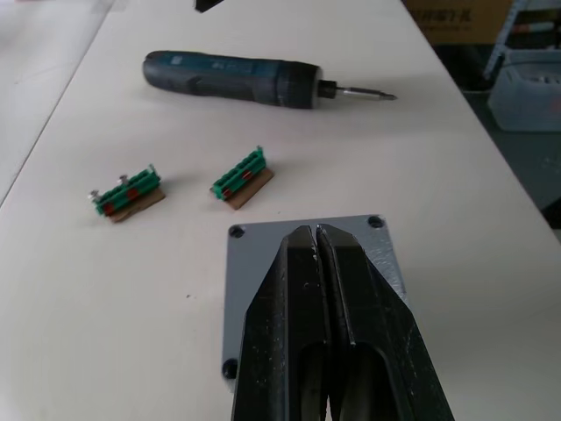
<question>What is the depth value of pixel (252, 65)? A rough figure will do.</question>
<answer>~12 in</answer>
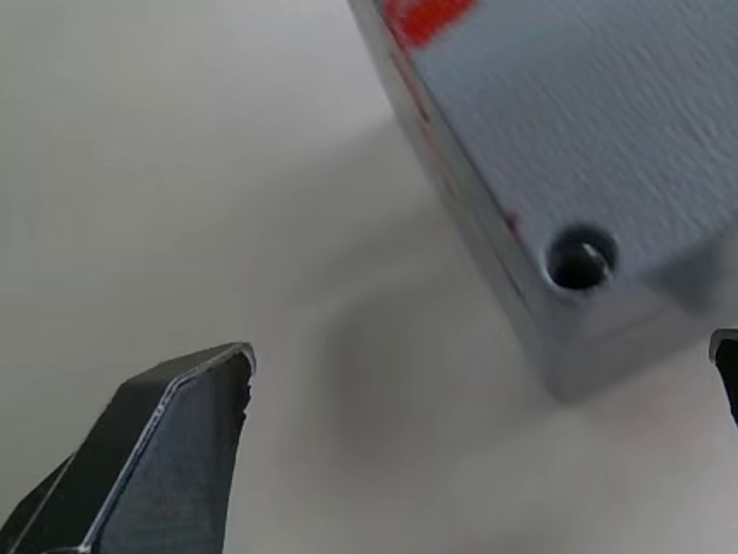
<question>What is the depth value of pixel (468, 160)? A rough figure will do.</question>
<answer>~3 in</answer>
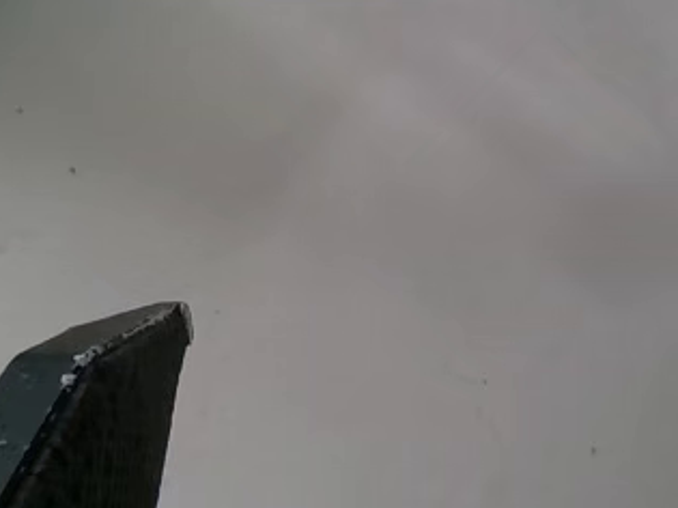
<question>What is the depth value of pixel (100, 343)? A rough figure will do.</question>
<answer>~3 in</answer>
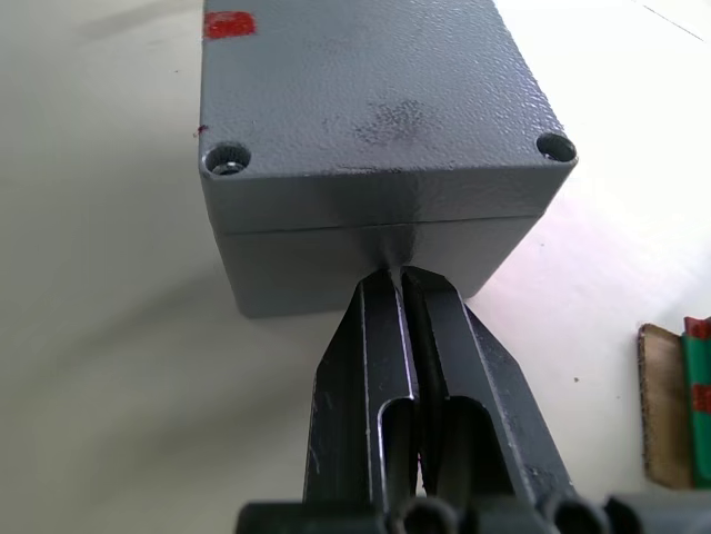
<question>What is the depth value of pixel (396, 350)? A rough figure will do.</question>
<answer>~3 in</answer>
